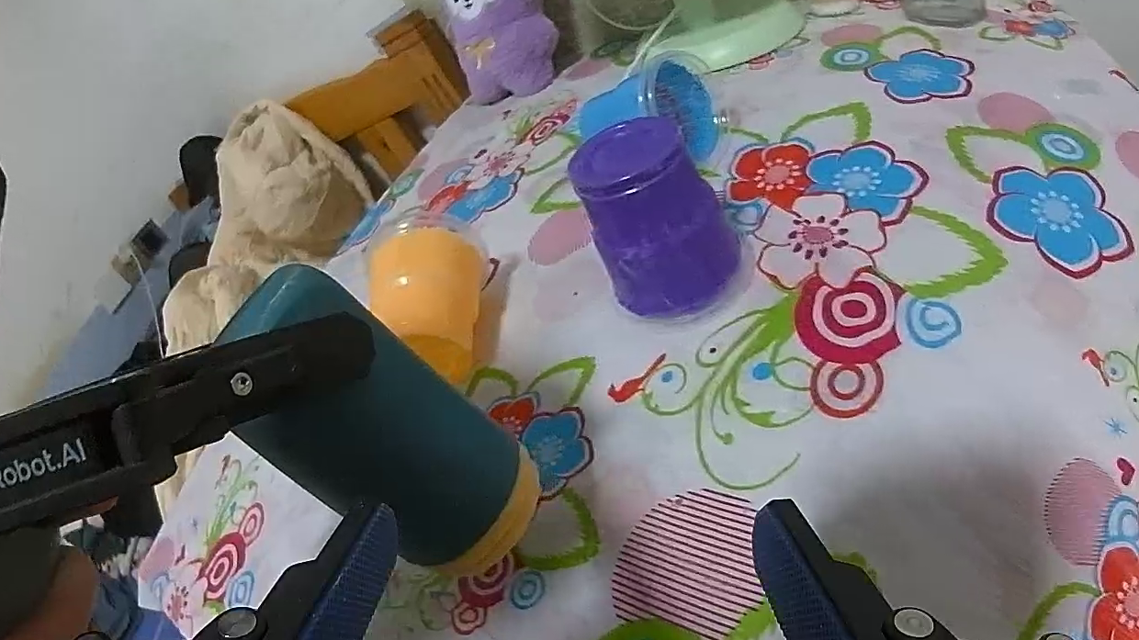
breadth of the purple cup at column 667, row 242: 0.058m.
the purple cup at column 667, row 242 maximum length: 0.092m.
